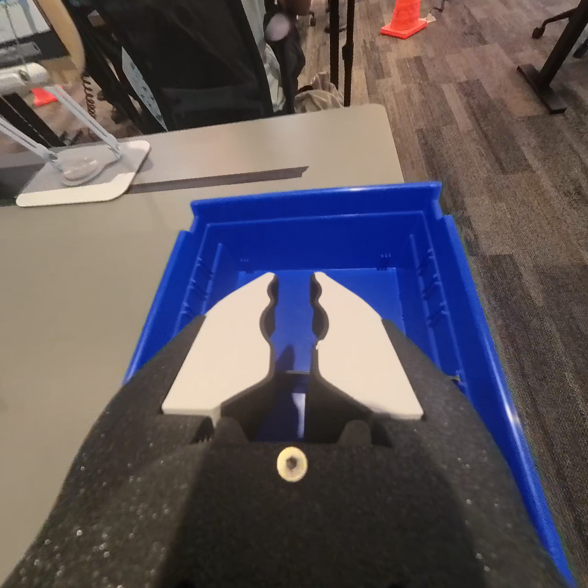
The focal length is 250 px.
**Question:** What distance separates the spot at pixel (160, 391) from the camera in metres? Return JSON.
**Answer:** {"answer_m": 0.066}

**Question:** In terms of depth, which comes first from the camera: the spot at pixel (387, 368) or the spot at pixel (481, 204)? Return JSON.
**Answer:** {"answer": "spot at pixel (387, 368)"}

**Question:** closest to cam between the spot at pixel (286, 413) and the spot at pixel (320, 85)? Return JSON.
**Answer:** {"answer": "spot at pixel (286, 413)"}

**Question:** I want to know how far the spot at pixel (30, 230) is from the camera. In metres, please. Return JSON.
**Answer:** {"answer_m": 0.410}

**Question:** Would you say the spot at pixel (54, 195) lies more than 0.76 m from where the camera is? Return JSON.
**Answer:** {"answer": false}

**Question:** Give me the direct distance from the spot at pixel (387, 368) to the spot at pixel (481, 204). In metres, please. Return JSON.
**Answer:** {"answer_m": 1.524}

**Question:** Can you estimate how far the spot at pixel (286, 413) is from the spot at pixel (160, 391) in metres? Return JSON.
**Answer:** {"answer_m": 0.179}

